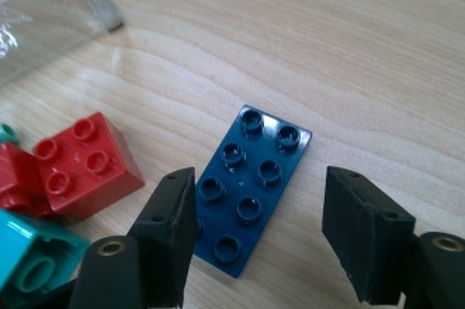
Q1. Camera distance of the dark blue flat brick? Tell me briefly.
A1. Looks like 11.9 cm.

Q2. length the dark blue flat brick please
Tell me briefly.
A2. Approximately 6.3 cm.

